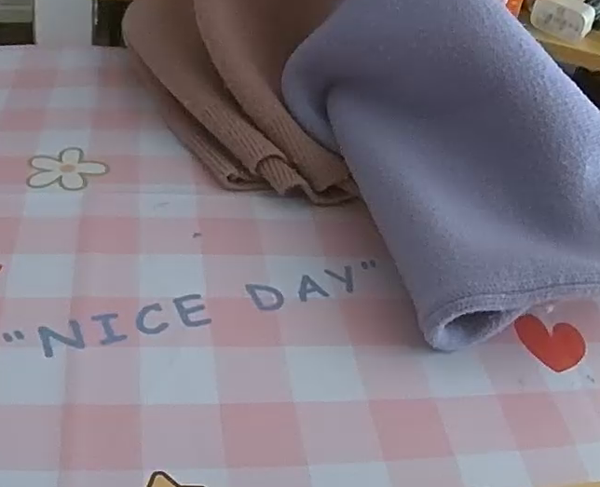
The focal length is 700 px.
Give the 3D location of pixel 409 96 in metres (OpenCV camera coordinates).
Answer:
(0.048, -0.064, 0.296)

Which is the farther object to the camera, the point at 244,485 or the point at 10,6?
the point at 10,6

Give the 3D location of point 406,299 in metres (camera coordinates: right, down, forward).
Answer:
(0.044, 0.022, 0.286)

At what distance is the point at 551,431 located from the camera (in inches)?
9.54

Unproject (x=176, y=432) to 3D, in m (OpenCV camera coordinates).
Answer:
(-0.039, 0.060, 0.214)

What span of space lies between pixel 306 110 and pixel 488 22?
95 mm

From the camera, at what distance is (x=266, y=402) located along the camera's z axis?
9.06 inches

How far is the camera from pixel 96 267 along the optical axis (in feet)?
0.882

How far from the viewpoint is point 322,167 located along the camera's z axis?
1.049 feet

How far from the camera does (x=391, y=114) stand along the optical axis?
0.303 meters

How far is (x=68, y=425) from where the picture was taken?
0.208 meters

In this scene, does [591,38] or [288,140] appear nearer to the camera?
[288,140]

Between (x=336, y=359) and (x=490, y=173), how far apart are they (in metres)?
0.100

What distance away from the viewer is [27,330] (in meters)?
0.236

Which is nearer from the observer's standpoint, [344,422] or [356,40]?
[344,422]

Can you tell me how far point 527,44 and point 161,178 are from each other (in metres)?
0.176

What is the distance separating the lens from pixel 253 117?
0.326 meters

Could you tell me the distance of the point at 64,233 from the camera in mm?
282

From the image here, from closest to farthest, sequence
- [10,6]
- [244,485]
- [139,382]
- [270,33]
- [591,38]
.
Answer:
[244,485] → [139,382] → [270,33] → [10,6] → [591,38]

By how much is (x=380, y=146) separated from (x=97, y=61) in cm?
21.4

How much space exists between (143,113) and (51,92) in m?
0.060

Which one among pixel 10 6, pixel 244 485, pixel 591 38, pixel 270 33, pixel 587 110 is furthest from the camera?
pixel 591 38

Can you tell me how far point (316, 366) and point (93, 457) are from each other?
86 mm
